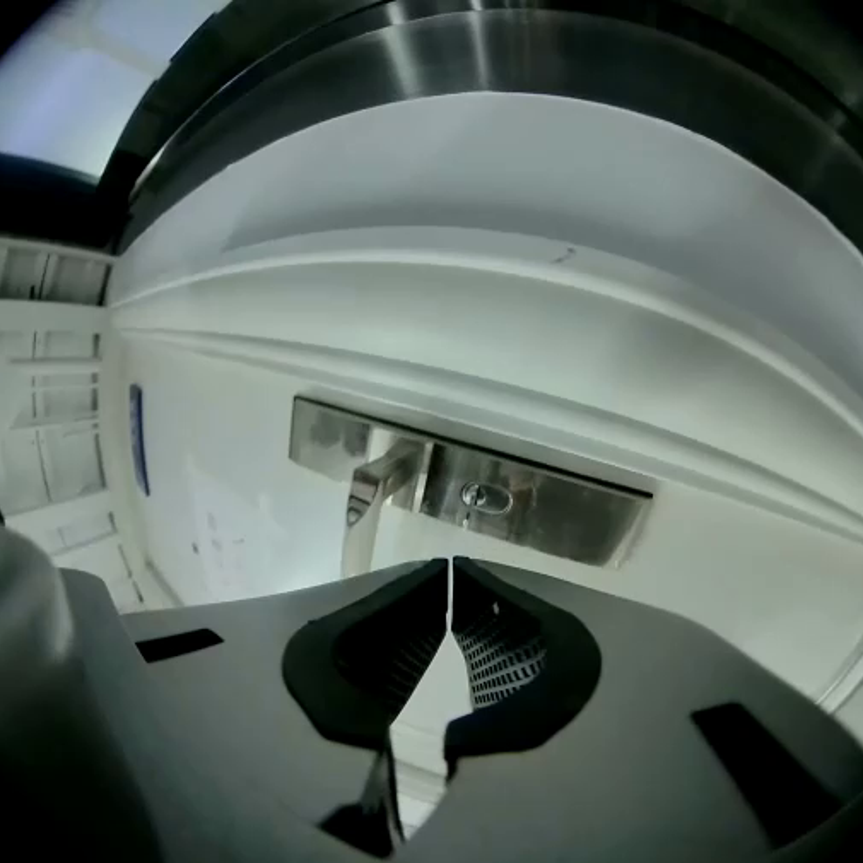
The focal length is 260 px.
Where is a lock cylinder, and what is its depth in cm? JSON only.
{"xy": [481, 498], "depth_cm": 18.2}
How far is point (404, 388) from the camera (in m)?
0.162
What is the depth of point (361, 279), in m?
0.146
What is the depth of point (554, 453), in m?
0.167
